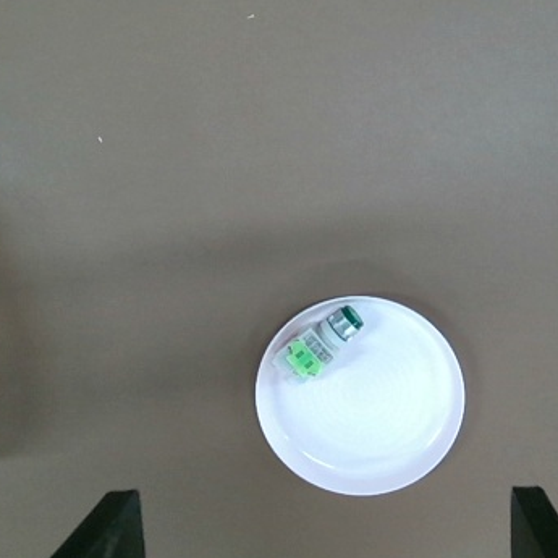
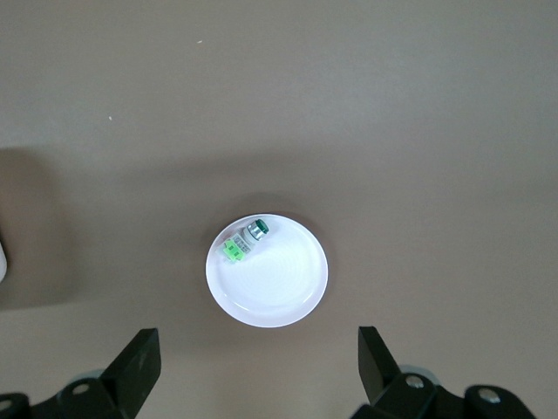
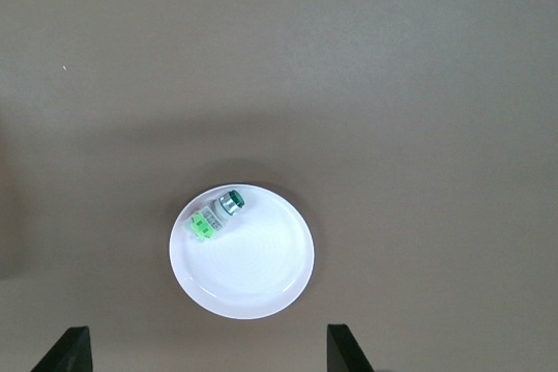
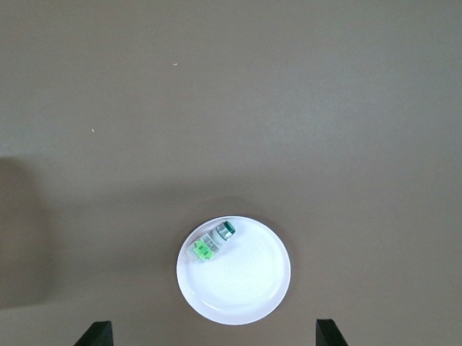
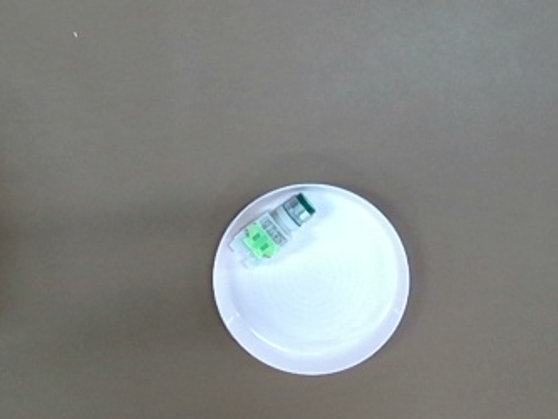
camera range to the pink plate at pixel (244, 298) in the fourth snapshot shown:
57.5 cm.
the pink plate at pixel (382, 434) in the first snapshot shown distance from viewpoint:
56.8 cm.
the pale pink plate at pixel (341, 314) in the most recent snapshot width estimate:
18.6 cm.
